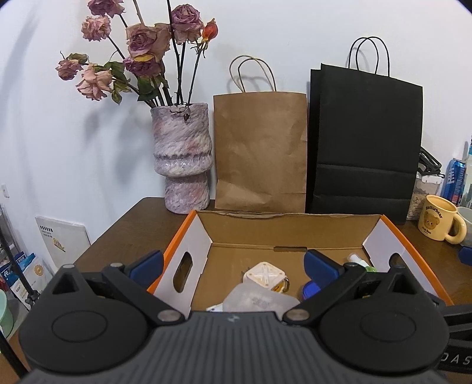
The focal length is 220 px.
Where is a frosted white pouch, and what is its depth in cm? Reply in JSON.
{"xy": [260, 300], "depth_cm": 17.3}
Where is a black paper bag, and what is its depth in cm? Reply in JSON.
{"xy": [364, 145], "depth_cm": 38.2}
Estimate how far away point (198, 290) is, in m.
0.283
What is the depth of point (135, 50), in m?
0.278
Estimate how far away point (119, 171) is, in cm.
61.3
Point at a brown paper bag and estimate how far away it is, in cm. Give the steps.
Location: (260, 151)
Opposite edges: (214, 133), (306, 133)
Size in the image = 306 − 214 = 92 px
Actual size ≈ 20.7 cm
Distance = focal length × actual size ÷ size in the image = 220 × 20.7 ÷ 92 = 49.5 cm
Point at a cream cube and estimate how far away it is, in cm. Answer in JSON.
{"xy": [264, 274], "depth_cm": 26.9}
